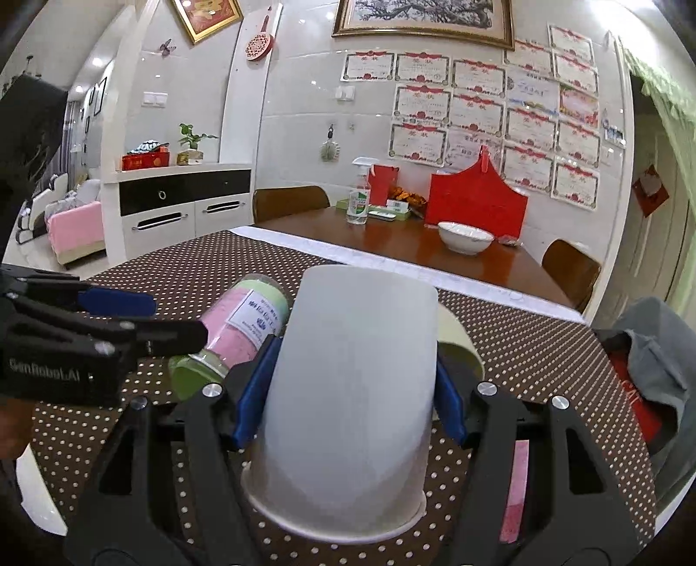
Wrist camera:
> depth of pixel <538, 249>
The scene depth at pixel <538, 249> is 105.6 cm.
> Depth of pixel <284, 70> from the viewer?
Pixel <284, 70> appears at a camera distance of 125.0 cm.
> Is pixel <476, 152> at less than 200 cm from the camera? Yes or no?
Yes
> What depth does the camera see pixel <307, 345> at?
Pixel <307, 345> has a depth from the camera of 8.8 cm.
> Give the depth of pixel <359, 224> relative to the camera.
Pixel <359, 224> lies at roughly 82.5 cm from the camera.
> Depth reading at pixel <361, 295>?
The depth of pixel <361, 295> is 9.2 cm.
> what is distance between pixel <284, 70> and pixel <538, 249>
From pixel <284, 70> to pixel <538, 249> it is 170.8 cm.
> Depth of pixel <231, 83> from the viewer?
The camera sees pixel <231, 83> at a depth of 135.5 cm.
